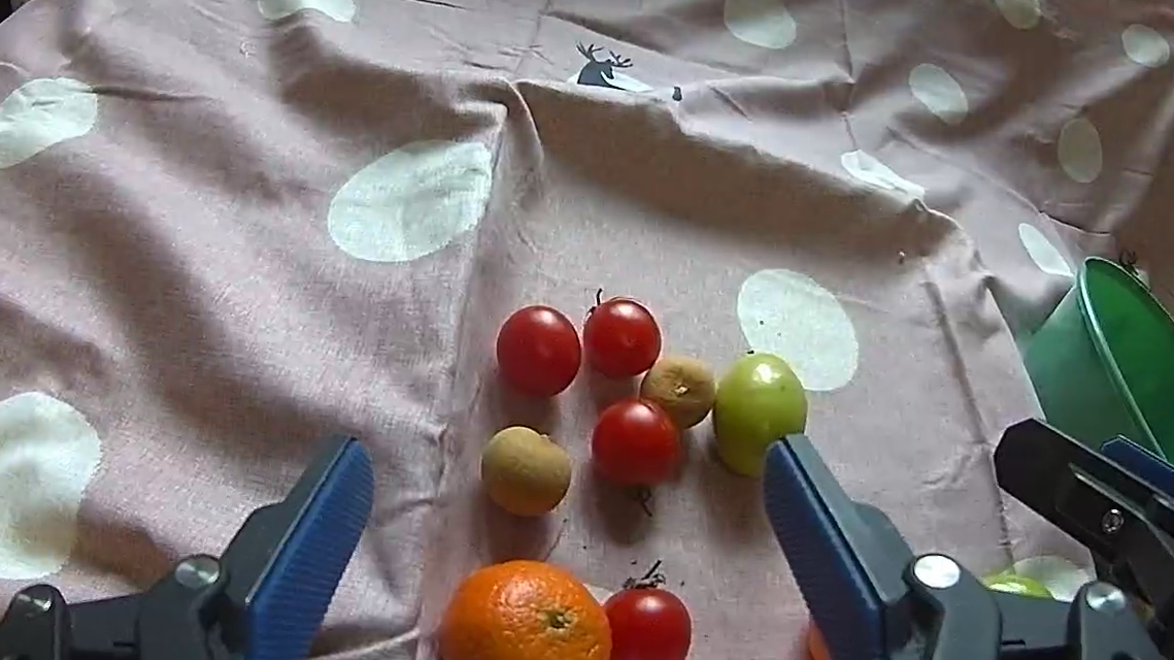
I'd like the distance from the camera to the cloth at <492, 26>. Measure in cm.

~36.8 cm

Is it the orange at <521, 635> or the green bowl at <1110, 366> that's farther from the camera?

The green bowl

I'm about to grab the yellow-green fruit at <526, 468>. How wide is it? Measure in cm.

~2.6 cm

